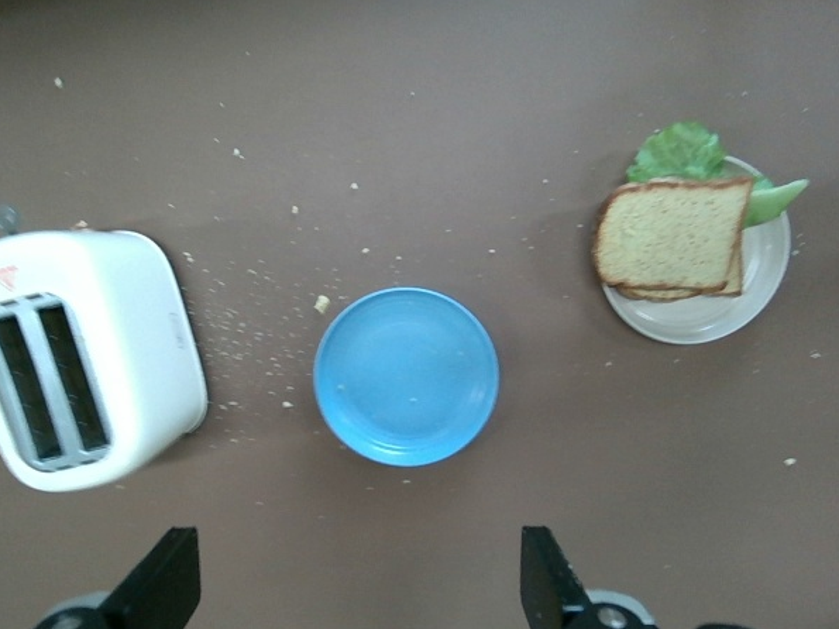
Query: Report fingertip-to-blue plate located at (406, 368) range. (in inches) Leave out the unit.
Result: 17.5
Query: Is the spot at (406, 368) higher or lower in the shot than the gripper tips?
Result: higher
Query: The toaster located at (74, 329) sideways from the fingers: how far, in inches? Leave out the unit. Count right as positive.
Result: -10.1
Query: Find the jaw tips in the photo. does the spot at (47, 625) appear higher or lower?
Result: lower
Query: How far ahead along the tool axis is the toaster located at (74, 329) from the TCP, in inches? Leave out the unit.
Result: 11.3
